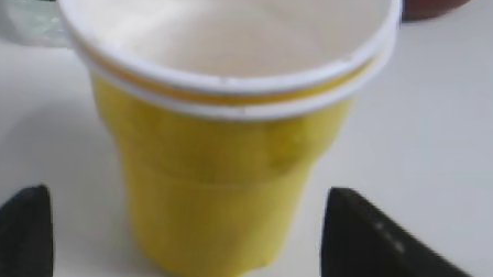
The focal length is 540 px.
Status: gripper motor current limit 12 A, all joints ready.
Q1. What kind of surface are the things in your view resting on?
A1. They are resting on a plain, whitish surface.

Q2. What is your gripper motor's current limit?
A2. My gripper motor's current limit is 12 A.

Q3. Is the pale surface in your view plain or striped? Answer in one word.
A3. Plain

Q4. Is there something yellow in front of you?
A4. Yes, there is.

